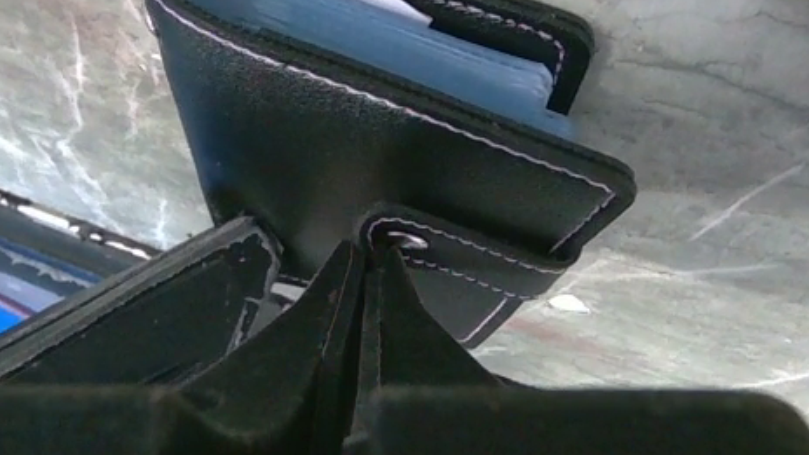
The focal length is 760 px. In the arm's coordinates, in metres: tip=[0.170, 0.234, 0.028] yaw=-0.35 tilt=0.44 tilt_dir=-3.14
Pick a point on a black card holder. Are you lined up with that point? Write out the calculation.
Black card holder: pixel (339, 152)
Where the gripper would land: (410, 169)
Gap right in the picture: about -0.005 m
Gap up in the picture: about 0.029 m
Picture right, in the arm's axes = (cos(yaw), sin(yaw)) = (cos(-0.35), sin(-0.35)) = (0.939, -0.343)
Picture up, in the arm's axes = (-sin(yaw), cos(yaw)) = (0.343, 0.939)
Move = gap right * picture right + gap up * picture up = -0.005 * (0.939, -0.343) + 0.029 * (0.343, 0.939) = (0.005, 0.029) m
Target = tip + move = (0.170, 0.234) + (0.005, 0.029) = (0.175, 0.263) m
Distance to move = sqrt(0.005^2 + 0.029^2) = 0.029 m
Lined up (within 0.02 m)? 0.029 >= 0.02, so no
